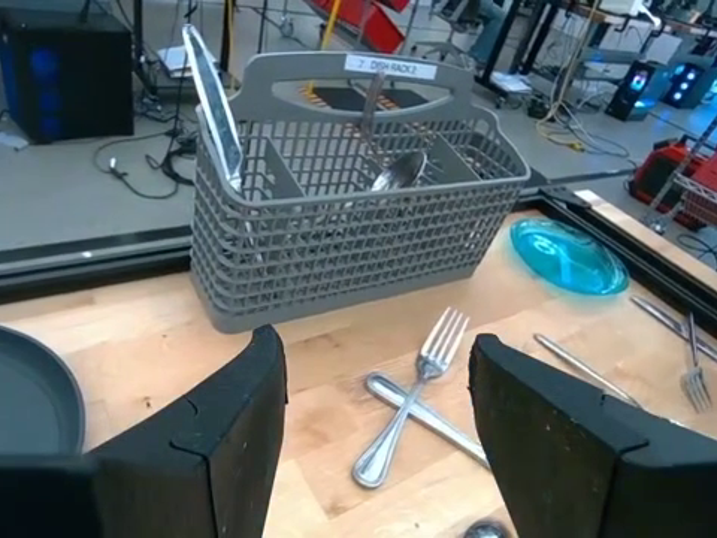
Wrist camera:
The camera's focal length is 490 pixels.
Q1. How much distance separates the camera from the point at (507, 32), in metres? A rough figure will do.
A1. Its depth is about 3.68 metres.

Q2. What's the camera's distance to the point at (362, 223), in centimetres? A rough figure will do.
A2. Close to 39 centimetres.

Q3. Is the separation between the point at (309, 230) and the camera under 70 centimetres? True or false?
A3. true

